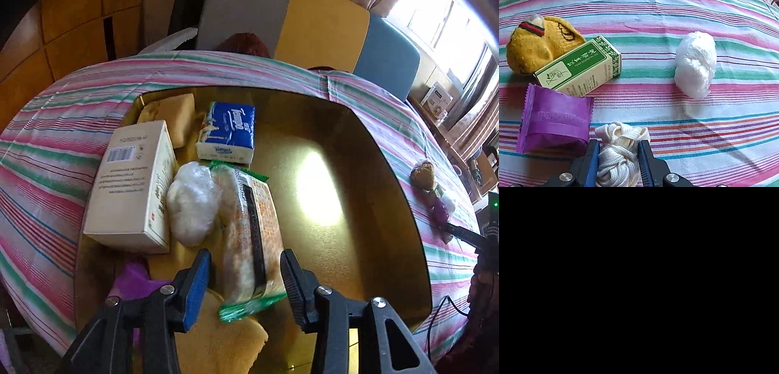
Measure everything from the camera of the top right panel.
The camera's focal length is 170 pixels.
Of the pair the green box @ (580, 67) and the purple packet @ (555, 122), the one farther out is the green box.
In the real scene, the white plastic wad @ (697, 64) and the yellow sock @ (534, 47) are separated by one hundred forty-one millimetres, point to point.
The true width of the green box @ (580, 67) is forty-one millimetres.
